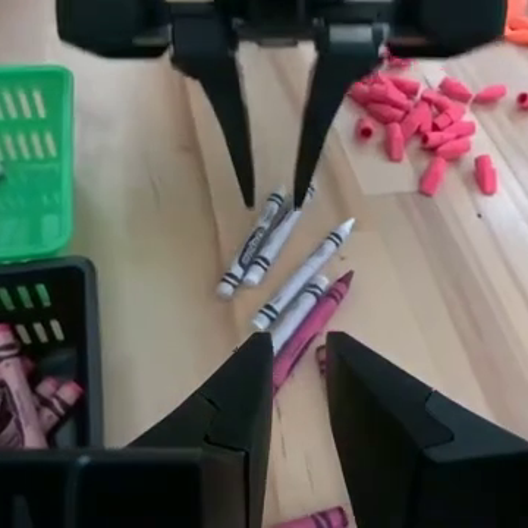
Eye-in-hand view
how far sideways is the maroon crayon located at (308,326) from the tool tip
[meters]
0.013 meters right
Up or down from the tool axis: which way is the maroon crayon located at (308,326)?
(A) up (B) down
(B)
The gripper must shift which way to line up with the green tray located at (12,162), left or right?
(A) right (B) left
(B)
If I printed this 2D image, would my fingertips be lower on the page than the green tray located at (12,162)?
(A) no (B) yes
(B)
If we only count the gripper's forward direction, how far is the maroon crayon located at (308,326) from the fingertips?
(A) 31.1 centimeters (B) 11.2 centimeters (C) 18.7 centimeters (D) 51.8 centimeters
(B)
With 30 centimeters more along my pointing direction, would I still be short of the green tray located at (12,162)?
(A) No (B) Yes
(A)
